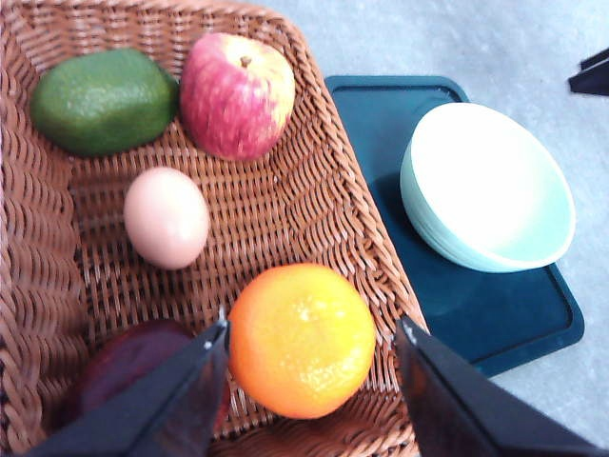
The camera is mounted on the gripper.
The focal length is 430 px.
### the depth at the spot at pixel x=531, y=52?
About 0.539 m

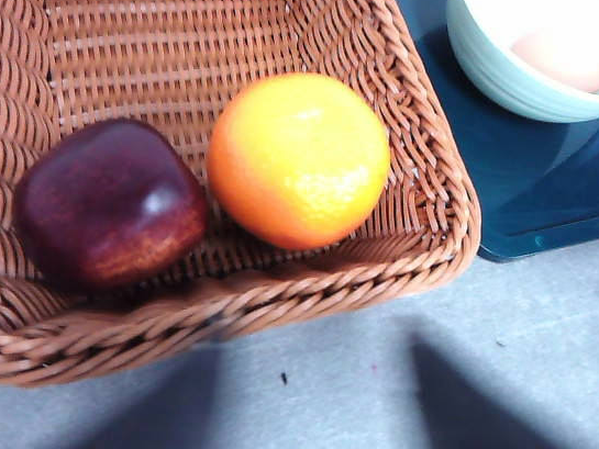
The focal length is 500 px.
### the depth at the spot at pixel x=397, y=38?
About 0.231 m

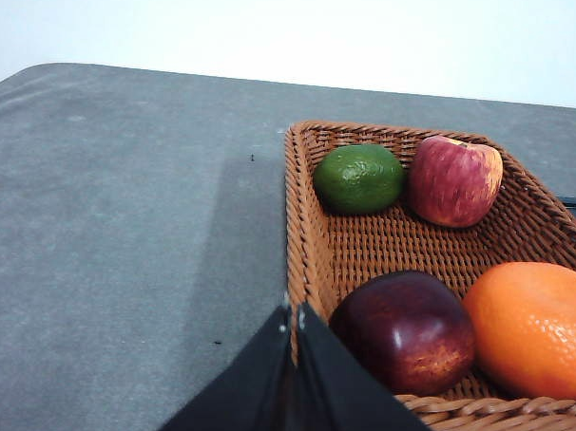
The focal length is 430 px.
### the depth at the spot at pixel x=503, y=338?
About 0.207 m

